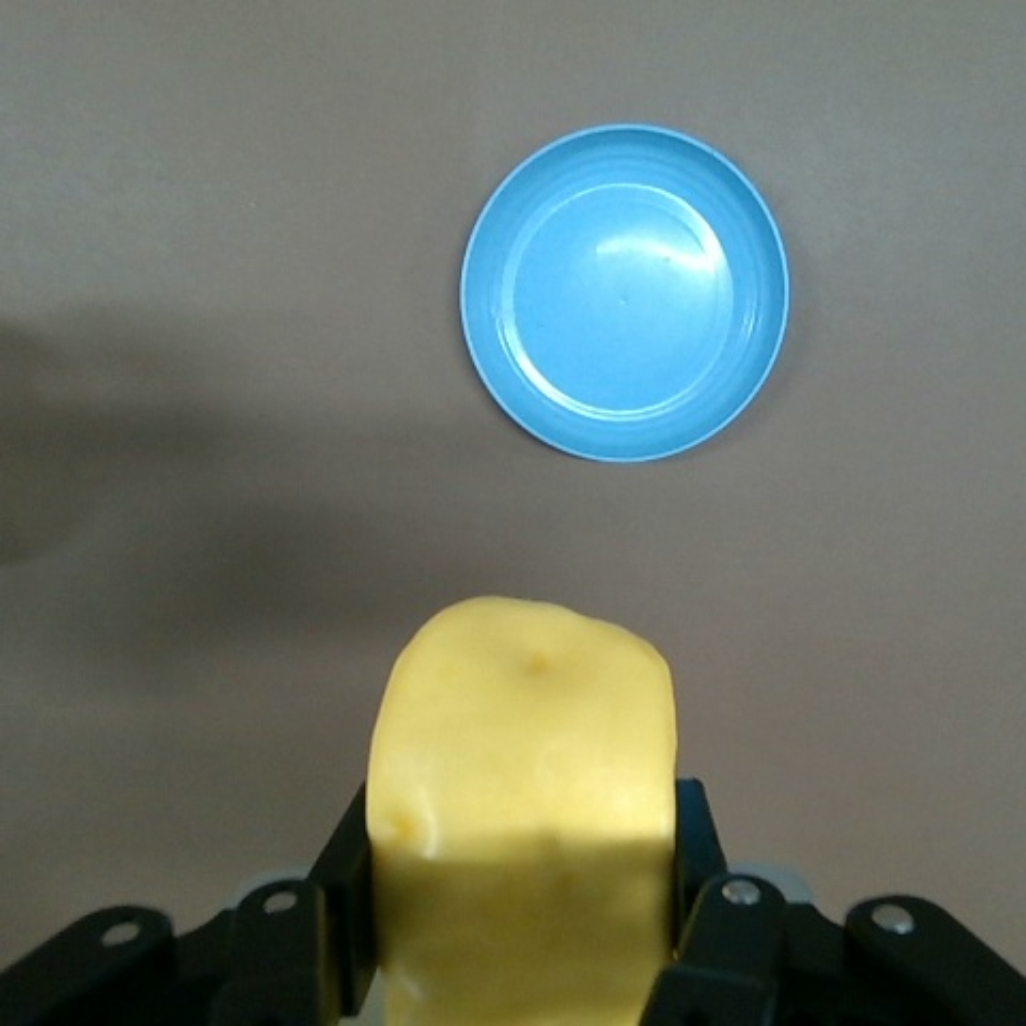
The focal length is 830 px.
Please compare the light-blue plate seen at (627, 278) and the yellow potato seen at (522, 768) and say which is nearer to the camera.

the yellow potato

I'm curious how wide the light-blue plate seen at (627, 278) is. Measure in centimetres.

It measures about 19.5 cm.

